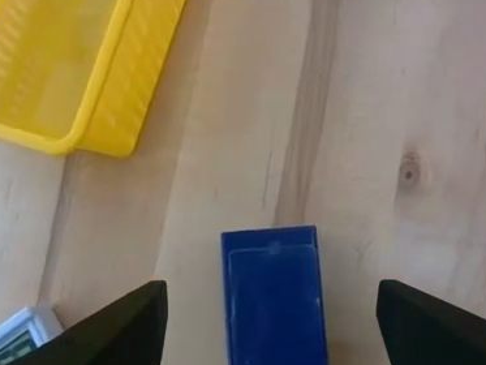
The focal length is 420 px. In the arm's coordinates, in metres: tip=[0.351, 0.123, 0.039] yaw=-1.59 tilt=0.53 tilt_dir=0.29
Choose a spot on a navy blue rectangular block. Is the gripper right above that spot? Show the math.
Navy blue rectangular block: pixel (278, 359)
Spot straight below the gripper: (284, 293)
Offset right in the picture ~ -0.003 m
Offset up in the picture ~ -0.021 m
Picture right, in the arm's axes = (cos(yaw), sin(yaw)) = (cos(-1.59), sin(-1.59)) = (-0.019, -1.000)
Picture up, in the arm's axes = (-sin(yaw), cos(yaw)) = (1.000, -0.019)
Move = offset right * picture right + offset up * picture up = -0.003 * (-0.019, -1.000) + (-0.021) * (1.000, -0.019) = (-0.021, 0.003) m
Goal = tip + move = (0.351, 0.123) + (-0.021, 0.003) = (0.330, 0.126) m
Length of the move = sqrt((-0.021)**2 + 0.003**2) = 0.021 m
Lined up (within 0.02 m)? 0.021 >= 0.02, so no
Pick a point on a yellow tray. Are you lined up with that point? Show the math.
Yellow tray: pixel (20, 60)
Spot straight below the gripper: (284, 293)
Offset right in the picture ~ -0.117 m
Offset up in the picture ~ 0.102 m
Picture right, in the arm's axes = (cos(yaw), sin(yaw)) = (cos(-1.59), sin(-1.59)) = (-0.019, -1.000)
Picture up, in the arm's axes = (-sin(yaw), cos(yaw)) = (1.000, -0.019)
Move = offset right * picture right + offset up * picture up = -0.117 * (-0.019, -1.000) + 0.102 * (1.000, -0.019) = (0.104, 0.115) m
Goal = tip + move = (0.351, 0.123) + (0.104, 0.115) = (0.455, 0.238) m
Length of the move = sqrt(0.104**2 + 0.115**2) = 0.155 m
Lined up (within 0.02 m)? 0.155 >= 0.02, so no
